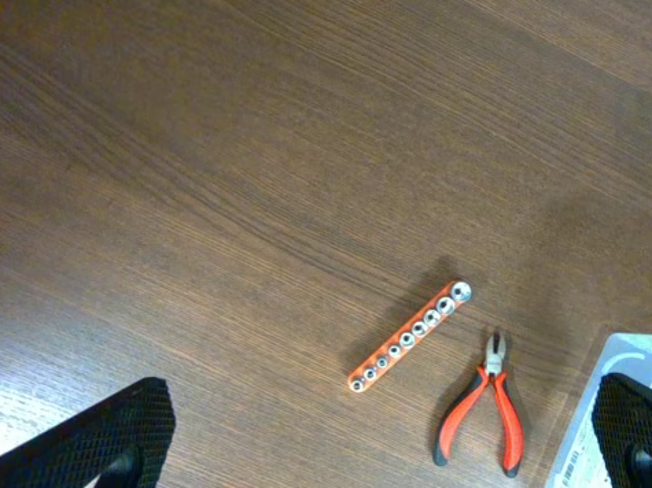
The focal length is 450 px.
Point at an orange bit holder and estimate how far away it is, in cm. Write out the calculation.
Location: (360, 383)
Endpoints: (351, 390), (466, 284)
Size in pixels = sqrt((466 - 351)^2 + (390 - 284)^2) = 156 px
Physical size ≈ 12.3 cm
Depth = focal length * physical size / size in pixels = 450 * 12.3 / 156 = 35.5 cm
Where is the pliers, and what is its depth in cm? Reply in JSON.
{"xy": [490, 376], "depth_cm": 35.7}
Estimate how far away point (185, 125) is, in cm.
36.5
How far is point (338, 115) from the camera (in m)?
0.38
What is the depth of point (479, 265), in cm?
37.2
